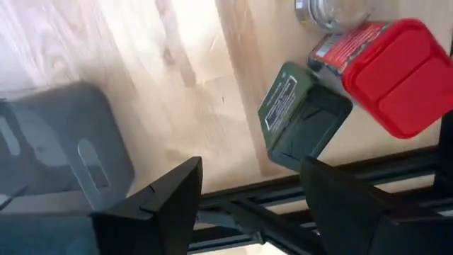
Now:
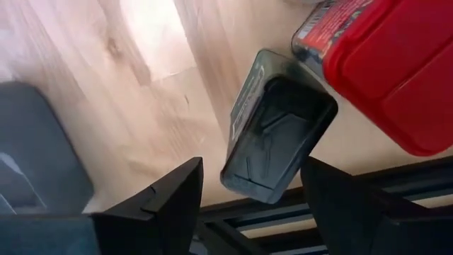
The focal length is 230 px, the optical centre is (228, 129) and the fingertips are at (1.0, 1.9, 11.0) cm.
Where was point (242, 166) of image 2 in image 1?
[286, 146]
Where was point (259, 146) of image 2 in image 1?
[300, 132]
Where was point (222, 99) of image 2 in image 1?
[251, 100]
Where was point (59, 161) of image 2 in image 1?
[110, 150]
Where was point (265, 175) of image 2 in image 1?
[302, 153]
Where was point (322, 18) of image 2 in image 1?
[336, 44]
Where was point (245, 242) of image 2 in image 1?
[271, 215]
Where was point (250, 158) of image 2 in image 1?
[293, 140]
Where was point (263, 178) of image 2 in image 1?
[300, 155]
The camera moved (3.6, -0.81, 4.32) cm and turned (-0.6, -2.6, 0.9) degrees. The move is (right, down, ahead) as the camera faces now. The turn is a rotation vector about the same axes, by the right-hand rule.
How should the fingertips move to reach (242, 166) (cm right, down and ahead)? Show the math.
In image 1: (286, 146)
Lens distortion: small
Without the rotation = (286, 146) rotated by (0.6, 2.6, -0.9) degrees = (297, 143)
Shift in x = 297 - 242 = 55 px
Pixels from centre = 297 - 228 = 69 px
Depth = (focal length * move right - pixels from centre * move ahead) / shift = (230 * 3.6 - 69 * 4.32) / 55 = (828 - 298.08) / 55 = 529.92 / 55 = 9.6 cm
Right of the camera = (x - centre x) * depth / focal length = (242 - 228) * 9.6 / 230 = 0.6 cm
Down from the camera = (y - centre y) * depth / focal length = (166 - 129) * 9.6 / 230 = 1.5 cm
Offset = (right, down, depth) - fingertips = (0.6, 1.5, 9.6) - (1.0, 1.9, 11.0) = (-0.4, -0.4, -1.4) cm
Is that point where the fingertips would close? yes
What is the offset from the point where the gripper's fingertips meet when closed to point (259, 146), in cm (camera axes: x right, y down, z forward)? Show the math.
In image 1: (300, 132)
Lens distortion: small
Without the rotation = (300, 132) rotated by (0.6, 2.6, -0.9) degrees = (312, 128)
Shift in x = 312 - 259 = 53 px
Pixels from centre = 312 - 228 = 84 px
Depth = (focal length * move right - pixels from centre * move ahead) / shift = (230 * 3.6 - 84 * 4.32) / 53 = (828 - 362.88) / 53 = 465.12 / 53 = 8.8 cm
Right of the camera = (x - centre x) * depth / focal length = (259 - 228) * 8.8 / 230 = 1.2 cm
Down from the camera = (y - centre y) * depth / focal length = (146 - 129) * 8.8 / 230 = 0.7 cm
Offset = (right, down, depth) - fingertips = (1.2, 0.7, 8.8) - (1.0, 1.9, 11.0) = (0.2, -1.2, -2.2) cm
Is that point where the fingertips would close? no
